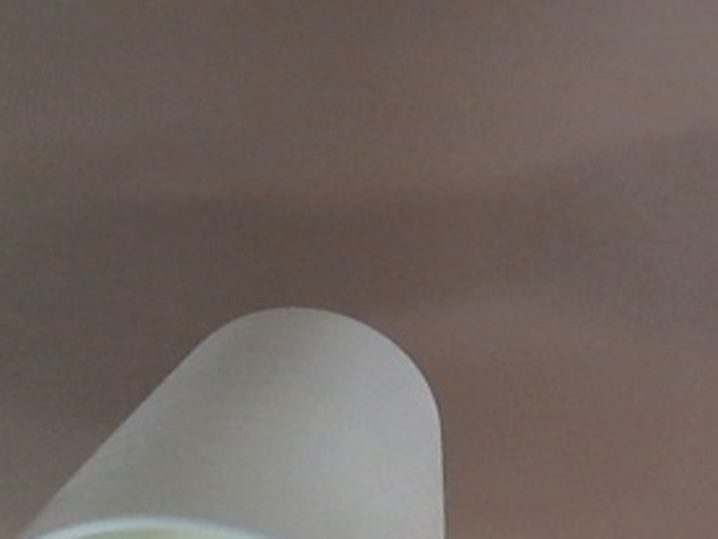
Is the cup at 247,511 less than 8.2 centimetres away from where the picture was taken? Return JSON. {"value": false}
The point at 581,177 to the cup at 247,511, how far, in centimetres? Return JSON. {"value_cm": 17.2}
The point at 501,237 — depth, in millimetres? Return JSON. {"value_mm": 293}
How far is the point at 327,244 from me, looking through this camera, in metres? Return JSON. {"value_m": 0.302}
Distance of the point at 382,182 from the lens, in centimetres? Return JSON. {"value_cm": 29.0}
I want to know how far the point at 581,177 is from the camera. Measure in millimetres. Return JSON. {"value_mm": 280}
